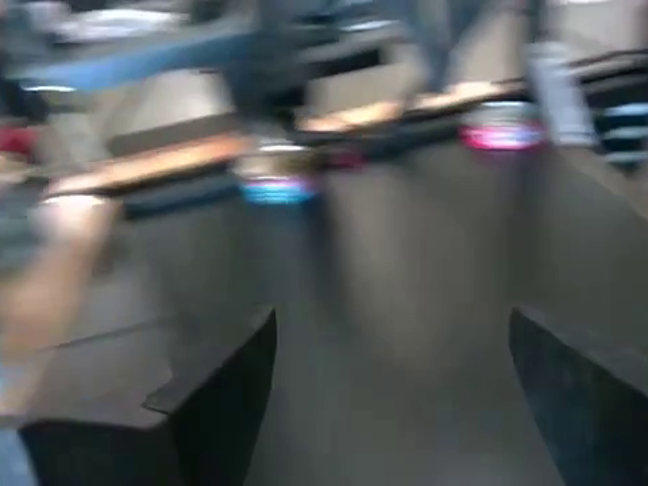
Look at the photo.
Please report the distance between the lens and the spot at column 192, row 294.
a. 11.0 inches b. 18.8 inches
b
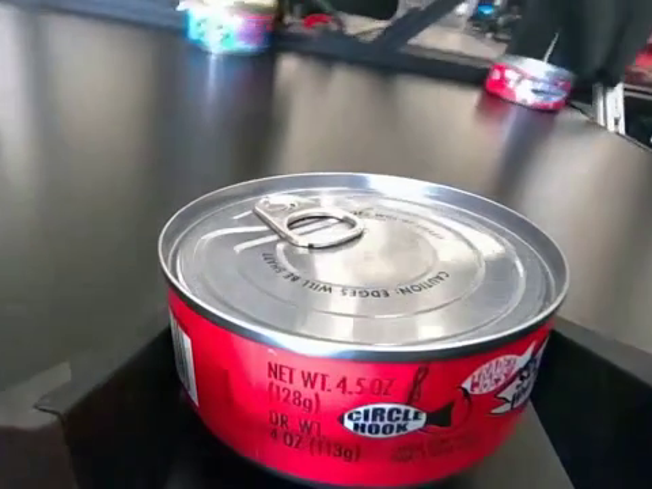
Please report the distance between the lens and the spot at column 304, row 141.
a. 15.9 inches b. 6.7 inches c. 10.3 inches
c
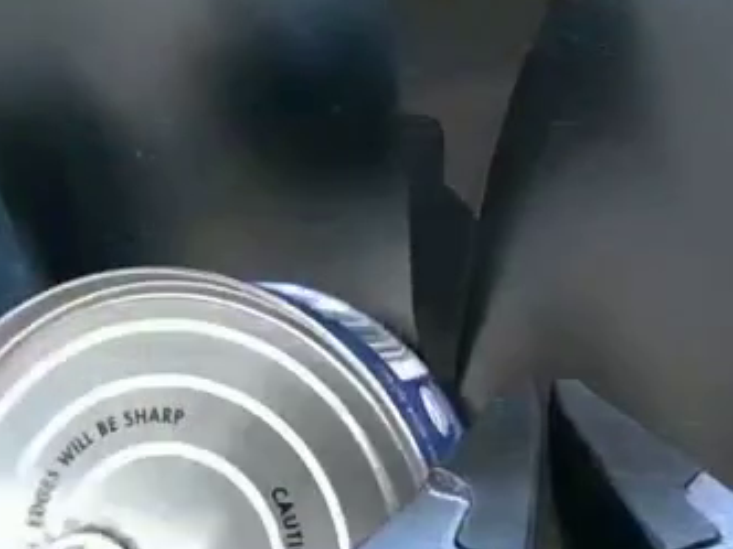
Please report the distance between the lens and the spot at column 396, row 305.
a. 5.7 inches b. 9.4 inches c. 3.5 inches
a
